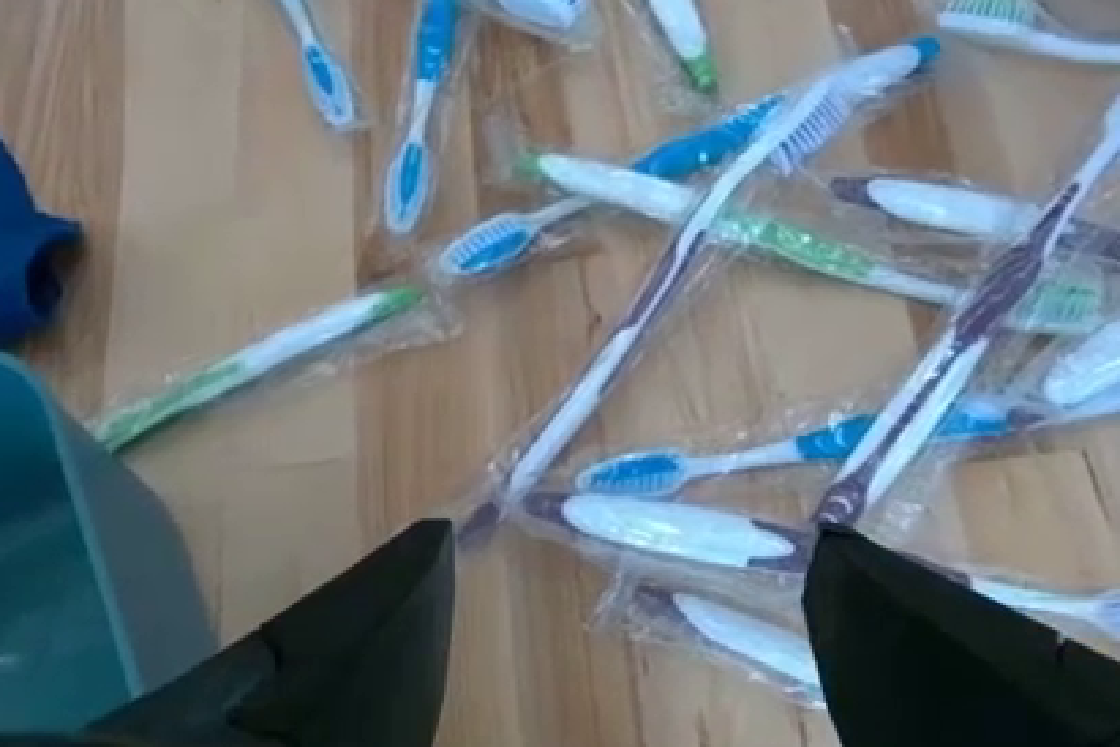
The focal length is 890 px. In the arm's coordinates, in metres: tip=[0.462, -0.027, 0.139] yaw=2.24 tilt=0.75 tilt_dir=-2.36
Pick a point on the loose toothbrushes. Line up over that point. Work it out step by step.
Loose toothbrushes: at (805, 249)
Going straight down, the gripper lands at: (642, 669)
Offset right in the picture ≈ 0.055 m
Offset up in the picture ≈ 0.125 m
Picture right, in the arm's axes = (cos(yaw), sin(yaw)) = (cos(2.24), sin(2.24)) = (-0.620, 0.784)
Picture up, in the arm's axes = (-sin(yaw), cos(yaw)) = (-0.784, -0.620)
Move = offset right · picture right + offset up · picture up = 0.055 · (-0.620, 0.784) + 0.125 · (-0.784, -0.620) = (-0.132, -0.034) m
Goal = tip + move = (0.462, -0.027) + (-0.132, -0.034) = (0.330, -0.061) m
Length of the move = √((-0.132)² + (-0.034)²) = 0.136 m
Lined up to begin with (within 0.02 m)? 0.136 ≥ 0.02, so no
